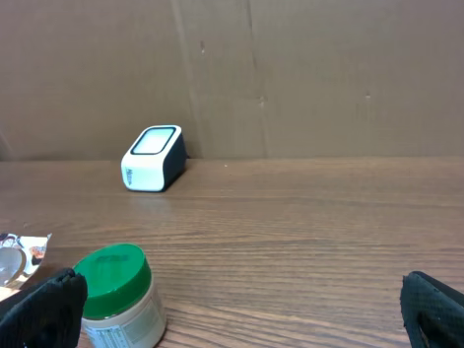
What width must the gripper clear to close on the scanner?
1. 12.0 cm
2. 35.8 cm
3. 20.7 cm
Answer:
1
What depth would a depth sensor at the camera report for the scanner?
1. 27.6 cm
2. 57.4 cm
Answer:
2
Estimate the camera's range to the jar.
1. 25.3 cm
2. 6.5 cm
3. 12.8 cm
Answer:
1
